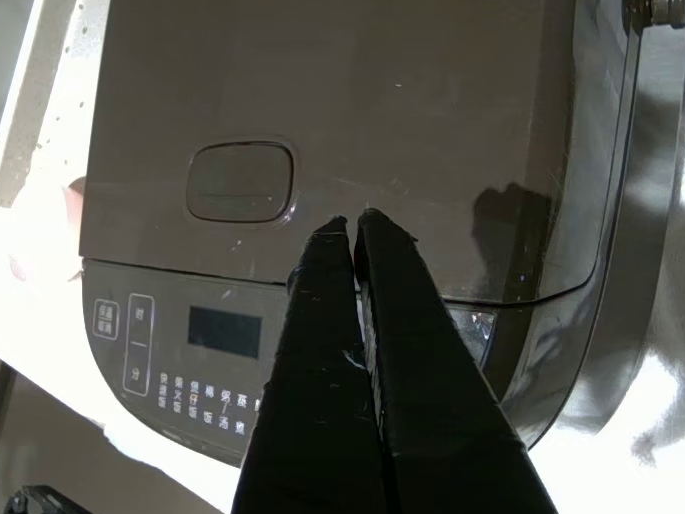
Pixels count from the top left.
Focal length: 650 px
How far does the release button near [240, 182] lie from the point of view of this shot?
roughly 26.2 centimetres
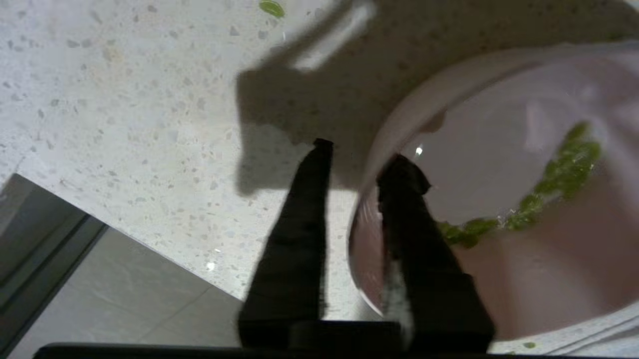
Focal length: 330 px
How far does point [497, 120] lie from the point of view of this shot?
roughly 13.6 centimetres
